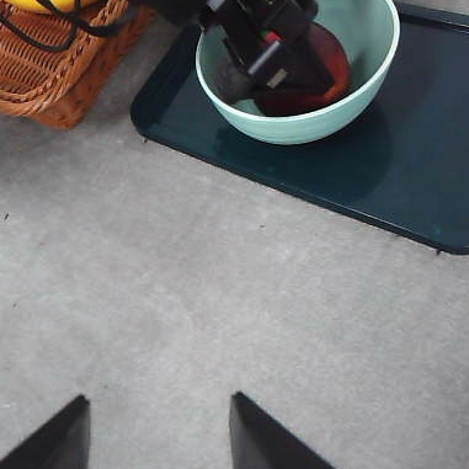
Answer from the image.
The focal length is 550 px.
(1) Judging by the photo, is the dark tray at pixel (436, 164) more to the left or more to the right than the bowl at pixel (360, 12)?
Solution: Right
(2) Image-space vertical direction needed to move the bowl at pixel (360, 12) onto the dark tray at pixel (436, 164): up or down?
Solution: Down
